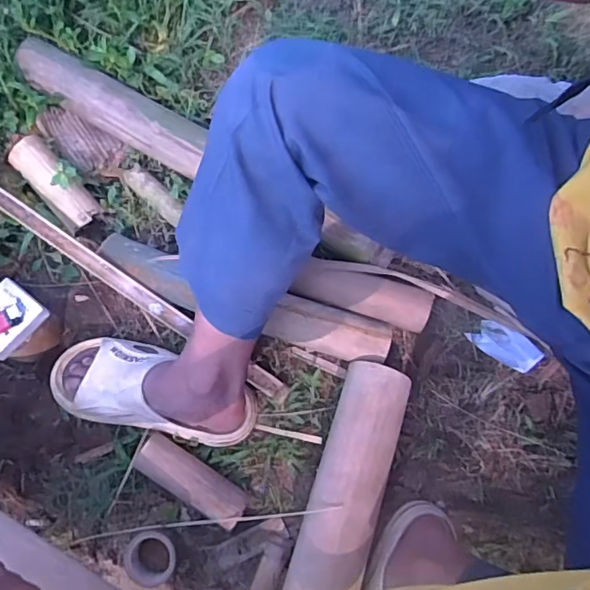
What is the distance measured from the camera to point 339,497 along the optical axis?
63.8 centimetres

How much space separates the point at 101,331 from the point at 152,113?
31.8 centimetres

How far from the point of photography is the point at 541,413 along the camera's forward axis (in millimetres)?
753

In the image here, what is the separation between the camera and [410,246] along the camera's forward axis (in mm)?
569

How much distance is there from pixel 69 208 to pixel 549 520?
77.9 cm

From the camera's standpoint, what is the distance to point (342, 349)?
2.387 ft

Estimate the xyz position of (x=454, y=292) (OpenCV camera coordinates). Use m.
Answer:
(0.228, -0.003, 0.764)

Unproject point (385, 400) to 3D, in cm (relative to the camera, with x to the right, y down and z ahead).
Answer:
(11.6, 13.6, 68.7)

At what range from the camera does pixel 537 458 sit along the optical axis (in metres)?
0.728

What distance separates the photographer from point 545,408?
0.756 m

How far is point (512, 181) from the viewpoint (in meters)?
0.474

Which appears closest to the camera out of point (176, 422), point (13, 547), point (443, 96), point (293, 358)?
point (443, 96)

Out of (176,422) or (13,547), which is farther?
(176,422)

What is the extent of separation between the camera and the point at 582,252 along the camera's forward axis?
448 mm

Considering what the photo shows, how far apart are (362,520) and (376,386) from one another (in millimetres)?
162

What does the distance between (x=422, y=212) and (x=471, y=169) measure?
0.195ft

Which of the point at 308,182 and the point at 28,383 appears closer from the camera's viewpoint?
the point at 308,182

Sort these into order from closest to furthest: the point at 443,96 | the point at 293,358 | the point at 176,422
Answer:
the point at 443,96, the point at 176,422, the point at 293,358

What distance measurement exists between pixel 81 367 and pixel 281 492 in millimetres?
315

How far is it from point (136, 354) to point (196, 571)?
0.294 m

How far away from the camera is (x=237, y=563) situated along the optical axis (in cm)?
69.8

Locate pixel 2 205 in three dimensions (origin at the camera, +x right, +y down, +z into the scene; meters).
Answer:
(-0.384, -0.117, 0.702)
